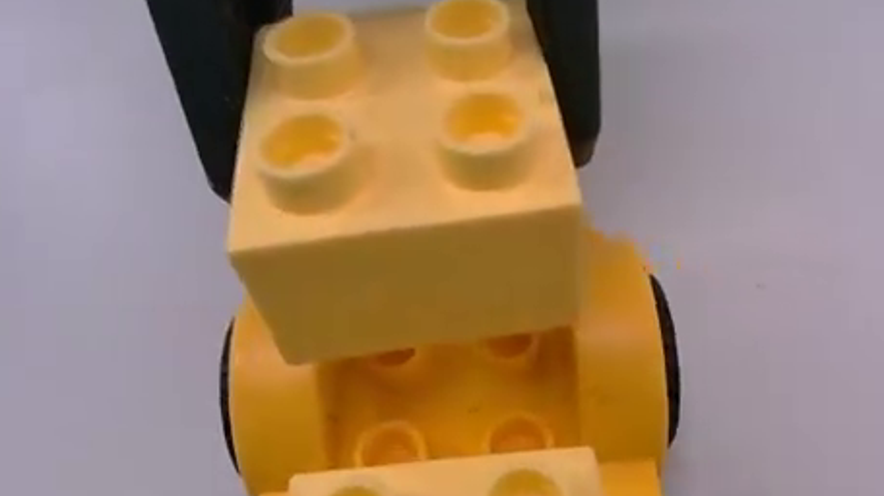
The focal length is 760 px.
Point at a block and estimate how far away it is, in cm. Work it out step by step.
Pixel: (408, 210)
Opposite edges: (233, 197), (569, 155)
Apparent size = sqrt((569 - 233)^2 + (197 - 155)^2) = 339 px
Physical size ≈ 3.4 cm
Distance from the camera = focal length * physical size / apparent size = 760 * 3.4 / 339 = 7.6 cm
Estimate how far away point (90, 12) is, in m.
0.20
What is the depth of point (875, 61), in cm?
17.9
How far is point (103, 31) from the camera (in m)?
0.20
